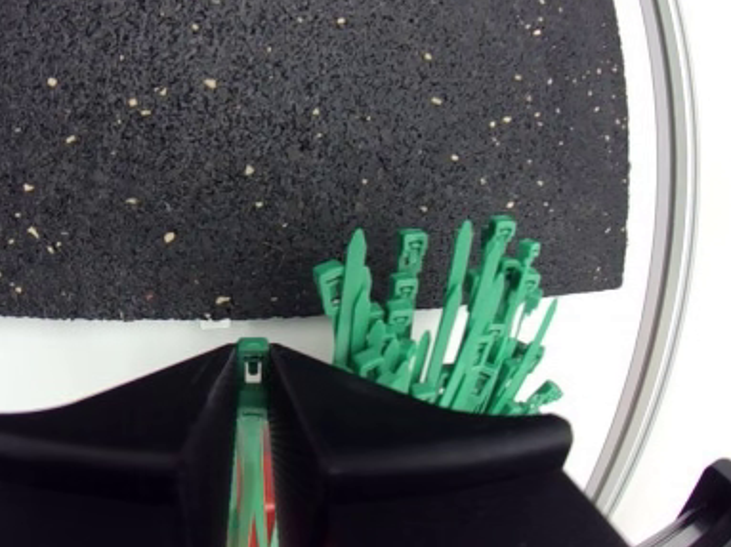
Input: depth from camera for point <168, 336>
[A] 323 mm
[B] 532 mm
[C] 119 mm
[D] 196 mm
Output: D
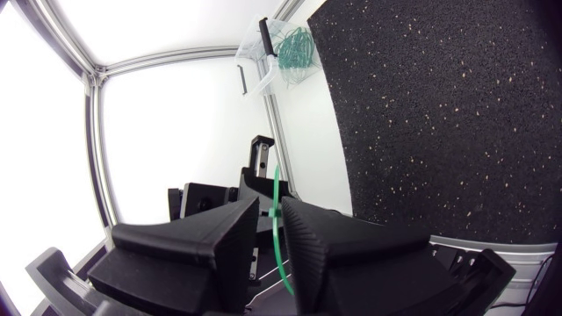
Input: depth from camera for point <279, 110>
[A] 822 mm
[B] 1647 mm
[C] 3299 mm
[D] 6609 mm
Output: A
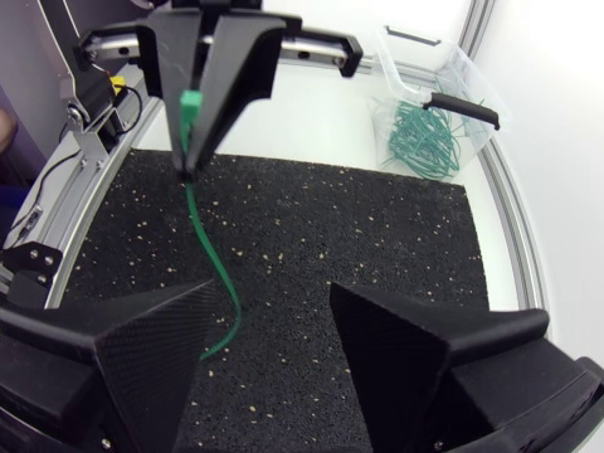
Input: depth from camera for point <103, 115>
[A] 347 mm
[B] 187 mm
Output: A
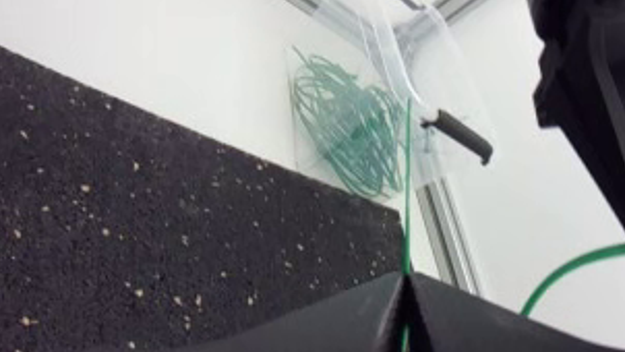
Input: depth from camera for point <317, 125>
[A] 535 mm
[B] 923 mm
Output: A
